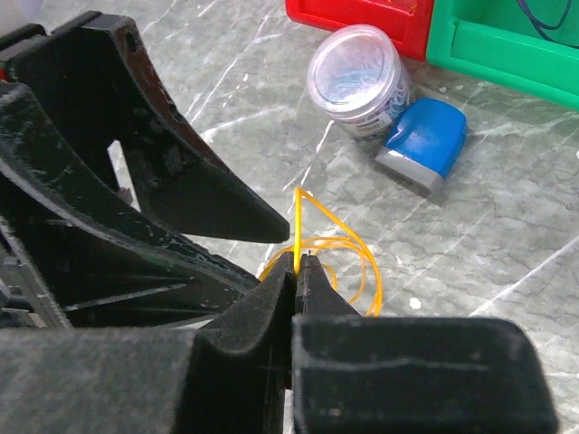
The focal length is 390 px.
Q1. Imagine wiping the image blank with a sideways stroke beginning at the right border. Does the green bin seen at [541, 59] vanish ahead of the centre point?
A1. Yes.

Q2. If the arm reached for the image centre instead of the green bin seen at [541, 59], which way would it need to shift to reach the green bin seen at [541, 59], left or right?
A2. Right.

